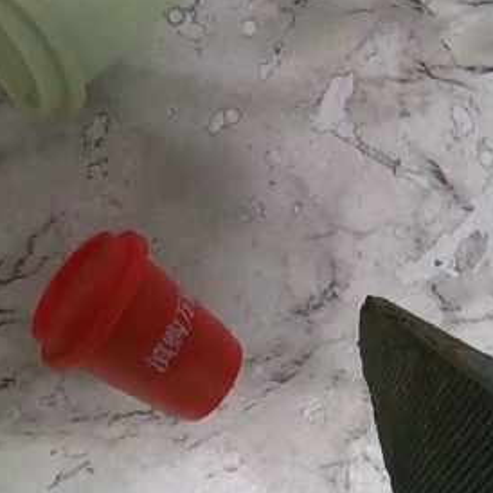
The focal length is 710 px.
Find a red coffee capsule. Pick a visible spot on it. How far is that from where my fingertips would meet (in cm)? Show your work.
Where the fingertips would meet: pixel (135, 310), depth ≈ 15.0 cm
Red coffee capsule: pixel (116, 321), depth ≈ 14.7 cm
Ahead = object depth − fingertip depth = 14.7 − 15.0 = -0.3 cm
Right of the fingertips ≈ -0.4 cm
Down from the fingertips ≈ 0.2 cm
Distance = √(ahead² + right² + down²) = √((-0.3)² + (-0.4)² + 0.2²) = 0.5 cm
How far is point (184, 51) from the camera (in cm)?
18.9
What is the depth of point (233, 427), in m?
0.19
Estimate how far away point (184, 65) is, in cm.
18.9
